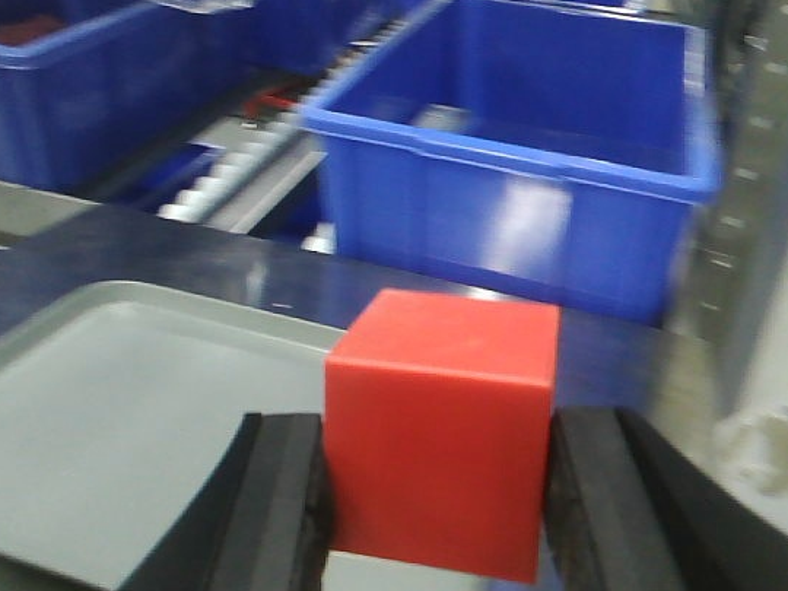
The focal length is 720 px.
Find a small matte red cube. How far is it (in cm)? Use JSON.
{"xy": [444, 422], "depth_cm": 10.7}
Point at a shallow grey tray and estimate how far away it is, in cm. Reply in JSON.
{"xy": [88, 422], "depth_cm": 45.4}
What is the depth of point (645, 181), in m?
0.552
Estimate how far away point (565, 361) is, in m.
0.564
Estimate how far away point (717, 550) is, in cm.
7.8
